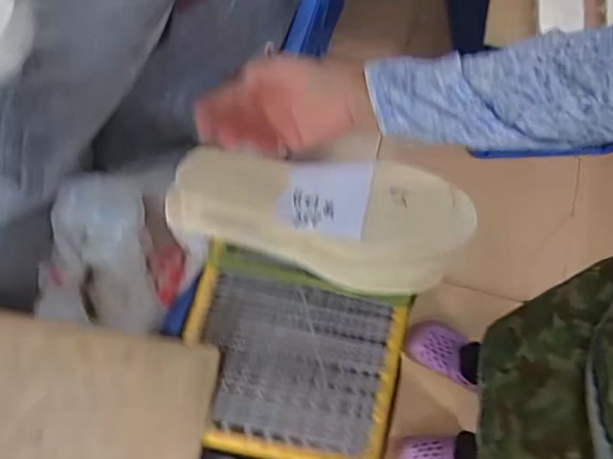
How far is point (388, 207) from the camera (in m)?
0.555
